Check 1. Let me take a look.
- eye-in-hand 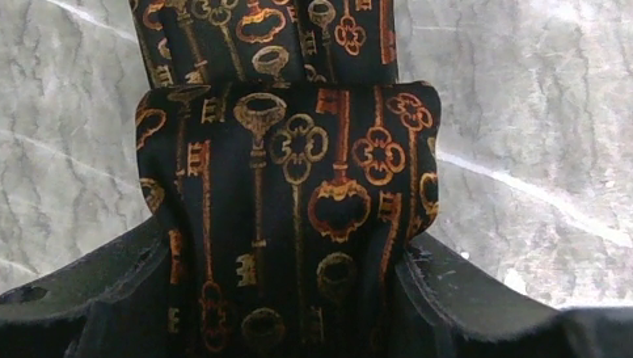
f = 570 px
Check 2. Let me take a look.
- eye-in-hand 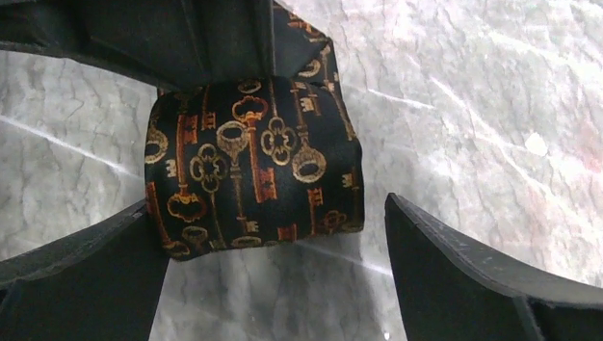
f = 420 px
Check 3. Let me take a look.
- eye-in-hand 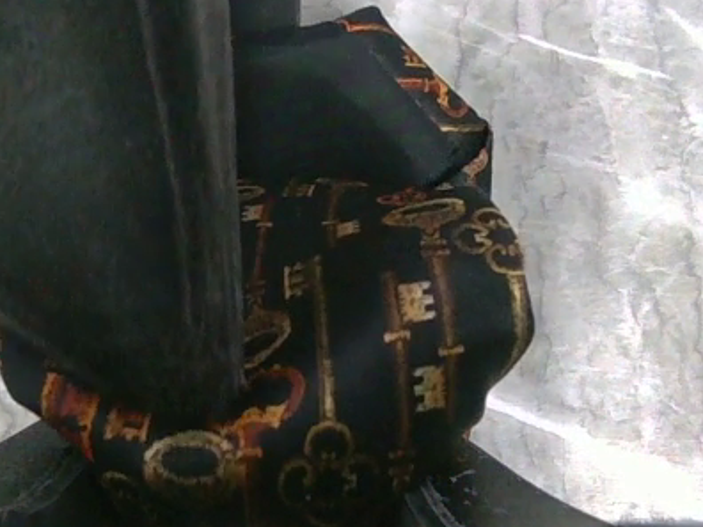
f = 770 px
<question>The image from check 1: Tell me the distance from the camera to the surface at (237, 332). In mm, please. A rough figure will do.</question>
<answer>114mm</answer>
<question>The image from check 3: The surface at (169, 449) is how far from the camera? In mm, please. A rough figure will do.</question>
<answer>89mm</answer>
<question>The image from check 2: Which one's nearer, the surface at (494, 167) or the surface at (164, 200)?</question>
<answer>The surface at (164, 200)</answer>
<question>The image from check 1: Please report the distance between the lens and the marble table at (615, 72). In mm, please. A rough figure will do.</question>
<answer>155mm</answer>
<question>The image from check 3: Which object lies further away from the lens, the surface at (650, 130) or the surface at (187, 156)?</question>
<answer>The surface at (650, 130)</answer>
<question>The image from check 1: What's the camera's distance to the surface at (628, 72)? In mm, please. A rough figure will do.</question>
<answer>154mm</answer>
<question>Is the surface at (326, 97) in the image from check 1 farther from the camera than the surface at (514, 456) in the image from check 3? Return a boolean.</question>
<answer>False</answer>
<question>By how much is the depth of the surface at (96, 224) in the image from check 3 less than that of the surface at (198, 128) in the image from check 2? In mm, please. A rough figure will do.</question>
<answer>55mm</answer>
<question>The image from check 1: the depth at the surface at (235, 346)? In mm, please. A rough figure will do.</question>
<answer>114mm</answer>
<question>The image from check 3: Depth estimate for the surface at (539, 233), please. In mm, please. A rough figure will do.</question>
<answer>163mm</answer>
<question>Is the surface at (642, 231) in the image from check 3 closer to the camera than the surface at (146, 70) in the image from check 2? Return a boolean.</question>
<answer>False</answer>
